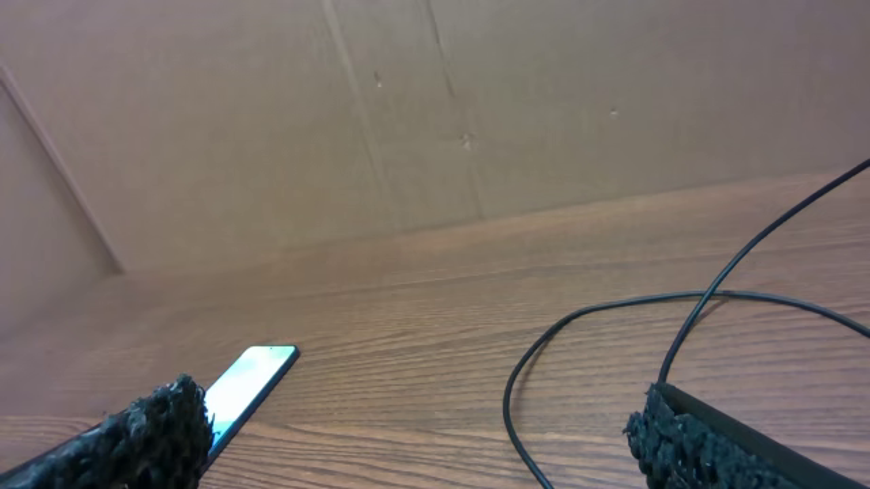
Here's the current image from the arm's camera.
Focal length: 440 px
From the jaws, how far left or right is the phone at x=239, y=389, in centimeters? 19.1 centimeters left
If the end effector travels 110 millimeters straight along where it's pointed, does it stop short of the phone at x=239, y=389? yes
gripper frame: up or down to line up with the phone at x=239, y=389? down
